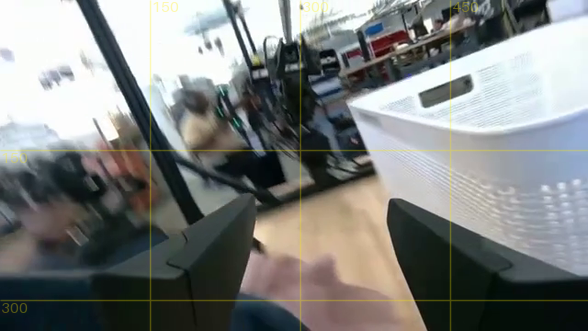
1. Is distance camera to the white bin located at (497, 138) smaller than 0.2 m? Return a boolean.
True
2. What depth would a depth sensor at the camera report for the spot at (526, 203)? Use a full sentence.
Looking through the camera, the spot at (526, 203) is about 0.119 m away.
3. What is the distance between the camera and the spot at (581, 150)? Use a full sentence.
The distance between the lens and the spot at (581, 150) is 0.107 m.
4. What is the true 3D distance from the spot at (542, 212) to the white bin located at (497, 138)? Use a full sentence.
In the real scene, the spot at (542, 212) and the white bin located at (497, 138) are separated by 0.036 m, point to point.
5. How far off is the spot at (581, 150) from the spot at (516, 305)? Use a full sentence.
Measured in 3D, the distance from the spot at (516, 305) to the spot at (581, 150) is 0.090 m.
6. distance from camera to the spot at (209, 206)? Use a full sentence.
Seen from the camera, the spot at (209, 206) lies at a depth of 0.857 m.
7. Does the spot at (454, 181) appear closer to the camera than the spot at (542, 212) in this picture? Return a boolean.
False
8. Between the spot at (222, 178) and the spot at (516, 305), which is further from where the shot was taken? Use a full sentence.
Of the spot at (516, 305) and the spot at (222, 178), the one farther from the camera is the spot at (222, 178).
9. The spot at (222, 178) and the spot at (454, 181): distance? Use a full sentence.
In the real scene, the spot at (222, 178) and the spot at (454, 181) are separated by 0.680 m, point to point.
